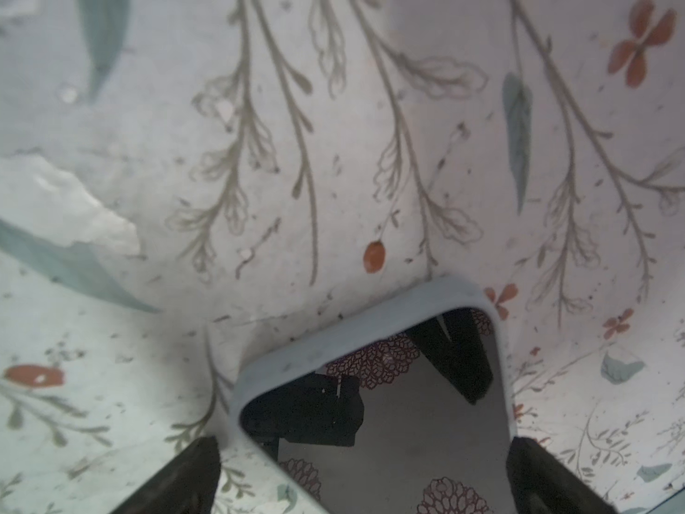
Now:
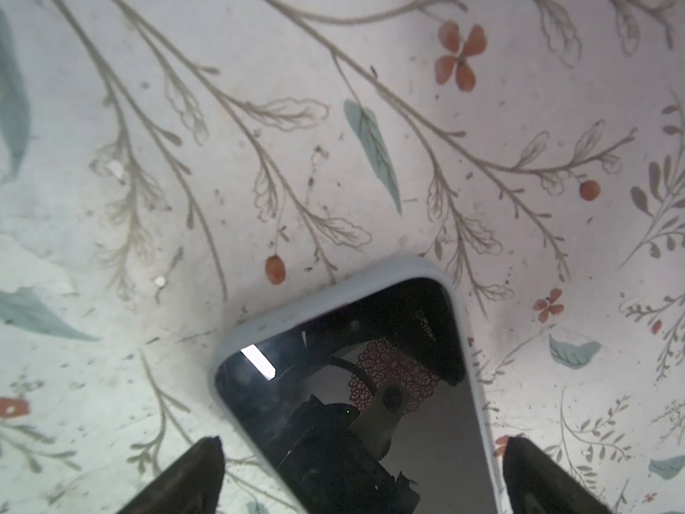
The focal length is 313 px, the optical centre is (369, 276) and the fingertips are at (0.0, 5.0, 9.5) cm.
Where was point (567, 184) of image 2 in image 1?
[682, 206]
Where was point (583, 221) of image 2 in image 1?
[680, 245]
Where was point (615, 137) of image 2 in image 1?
out of view
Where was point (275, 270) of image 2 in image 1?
[374, 257]
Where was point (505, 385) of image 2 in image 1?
[551, 394]
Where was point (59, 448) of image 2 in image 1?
[90, 423]
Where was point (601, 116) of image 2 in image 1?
out of view
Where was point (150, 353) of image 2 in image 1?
[216, 332]
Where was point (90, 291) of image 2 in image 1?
[161, 256]
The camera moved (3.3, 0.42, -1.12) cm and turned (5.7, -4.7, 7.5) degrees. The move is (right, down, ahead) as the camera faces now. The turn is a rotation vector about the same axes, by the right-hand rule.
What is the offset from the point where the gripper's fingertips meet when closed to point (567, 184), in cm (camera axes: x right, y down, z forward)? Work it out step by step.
Match in image 1: (682, 206)
Lens distortion: small
Corrected for the turn = (682, 206) rotated by (-5.7, 4.7, -7.5) degrees = (718, 189)
Parallax in x = 718 − 567 = 151 px
Pixels from centre = 718 − 369 = 349 px
Depth = (focal length × move right − pixels from centre × move ahead) ÷ parallax = (313 × 3.3 − 349 × (-1.12)) ÷ 151 = (1032.9 − (-390.88)) ÷ 151 = 1423.78 ÷ 151 = 9.4 cm
Right of the camera ≈ 6.0 cm
Down from the camera ≈ -2.6 cm
Offset = (right, down, depth) − fingertips = (6.0, -2.6, 9.4) − (0.0, 5.0, 9.5) = (6.0, -7.6, -0.1) cm
Between the fingers? no
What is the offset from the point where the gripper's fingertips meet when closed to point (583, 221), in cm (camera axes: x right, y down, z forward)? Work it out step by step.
Match in image 1: (680, 245)
Lens distortion: small
Corrected for the turn = (680, 245) rotated by (-5.7, 4.7, -7.5) degrees = (726, 230)
Parallax in x = 726 − 583 = 143 px
Pixels from centre = 726 − 369 = 357 px
Depth = (focal length × move right − pixels from centre × move ahead) ÷ parallax = (313 × 3.3 − 357 × (-1.12)) ÷ 143 = (1032.9 − (-399.84)) ÷ 143 = 1432.74 ÷ 143 = 10.0 cm
Right of the camera = (x − centre x) × depth ÷ focal length = (583 − 369) × 10.0 ÷ 313 = 6.8 cm
Down from the camera = (y − centre y) × depth ÷ focal length = (221 − 276) × 10.0 ÷ 313 = -1.8 cm
Offset = (right, down, depth) − fingertips = (6.8, -1.8, 10.0) − (0.0, 5.0, 9.5) = (6.8, -6.8, 0.5) cm
Between the fingers? no
